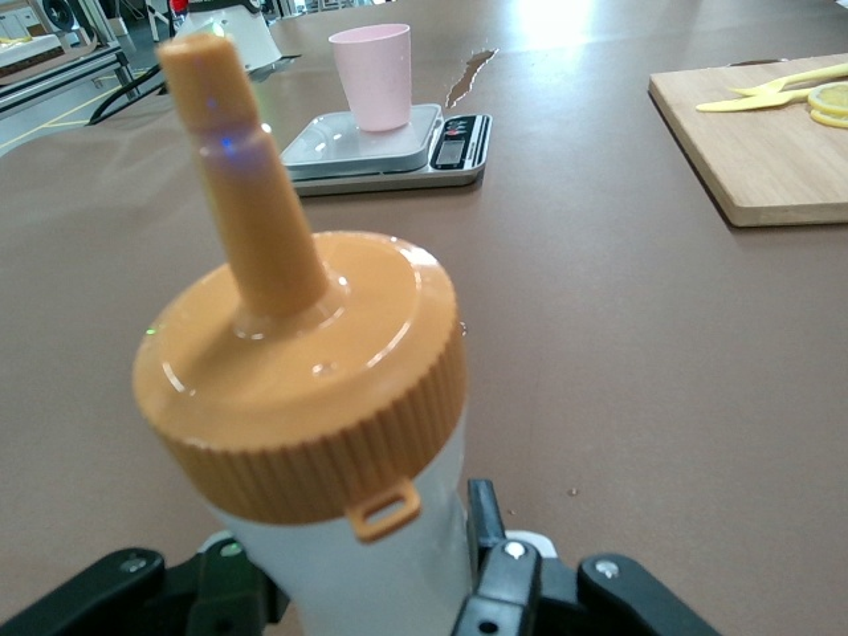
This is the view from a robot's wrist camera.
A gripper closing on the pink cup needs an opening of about 64 mm.
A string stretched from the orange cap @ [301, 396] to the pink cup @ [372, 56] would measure 451 mm.
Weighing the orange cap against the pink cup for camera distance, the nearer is the orange cap.
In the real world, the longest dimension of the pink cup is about 95 mm.
